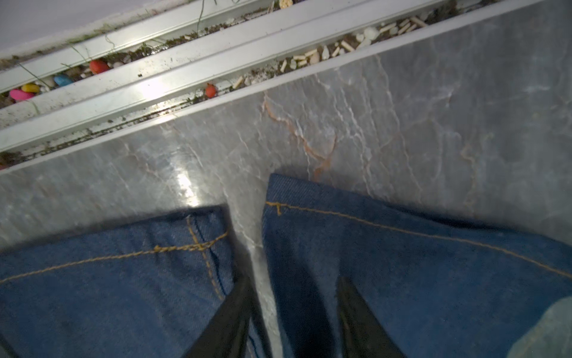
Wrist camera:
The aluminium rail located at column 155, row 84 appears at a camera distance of 107 millimeters.
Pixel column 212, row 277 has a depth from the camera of 100 millimeters.
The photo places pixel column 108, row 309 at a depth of 110 millimeters.
